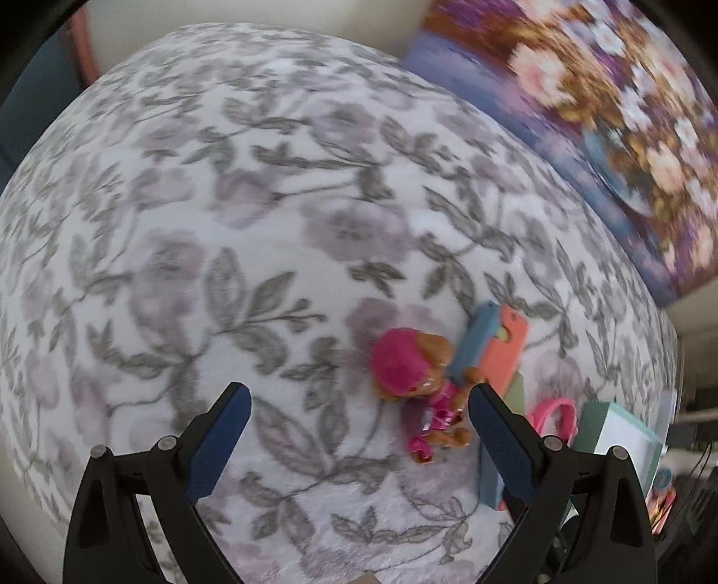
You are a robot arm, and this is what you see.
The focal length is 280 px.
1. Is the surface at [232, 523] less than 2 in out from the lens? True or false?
false
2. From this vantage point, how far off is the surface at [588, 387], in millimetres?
roughly 193 mm
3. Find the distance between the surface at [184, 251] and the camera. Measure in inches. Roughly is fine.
roughly 6 in
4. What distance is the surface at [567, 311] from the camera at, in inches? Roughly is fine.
roughly 8 in
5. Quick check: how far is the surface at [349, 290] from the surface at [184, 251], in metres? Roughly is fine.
roughly 0.11 m
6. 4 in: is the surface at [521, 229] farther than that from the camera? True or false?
true
